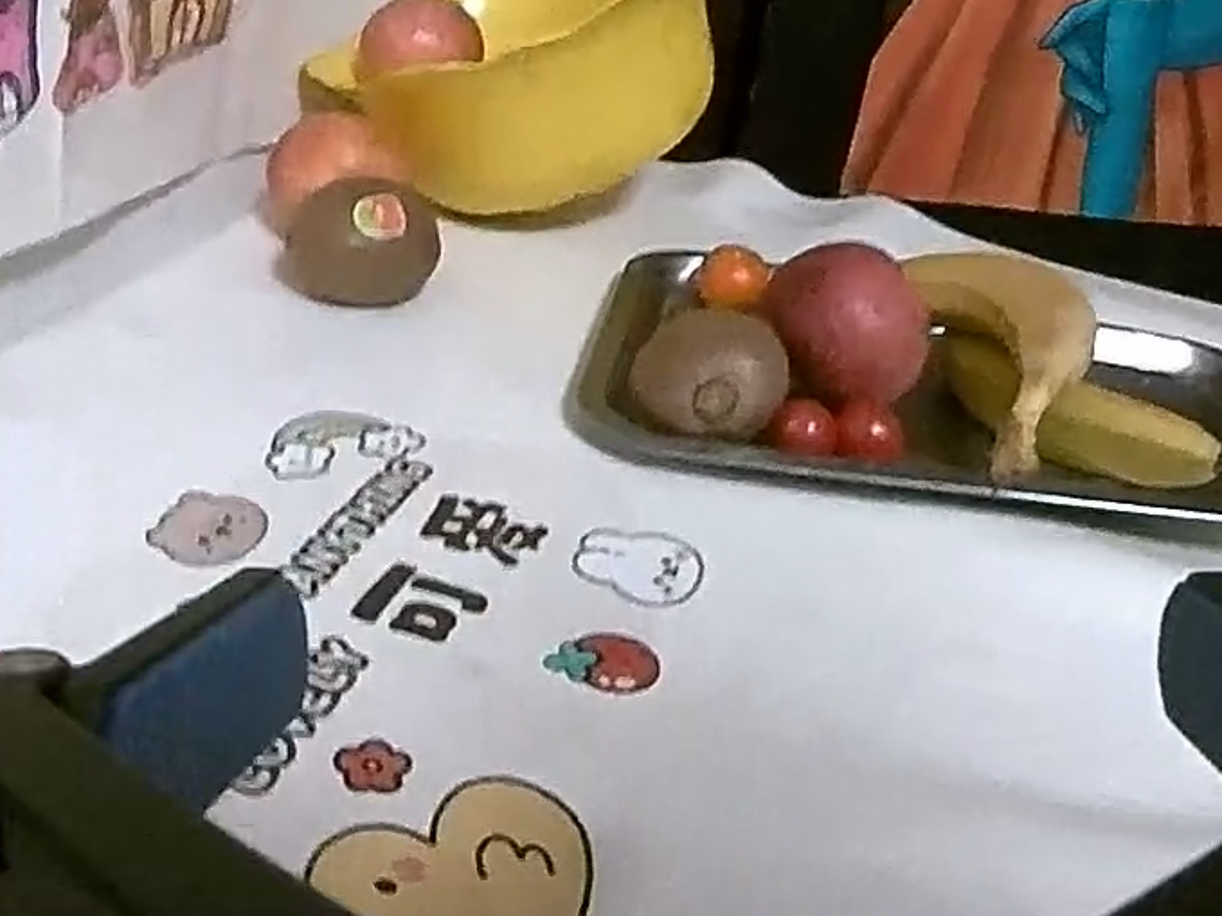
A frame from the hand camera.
If x were measured leftward from the right edge, which of the banana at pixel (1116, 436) and the image centre would have the higher x, the centre or the object? Answer in JSON. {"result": "the centre"}
Quick one: tapping the banana to move it farther from the kiwi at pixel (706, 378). right or left side, as seen in the image? Answer in JSON. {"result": "left"}
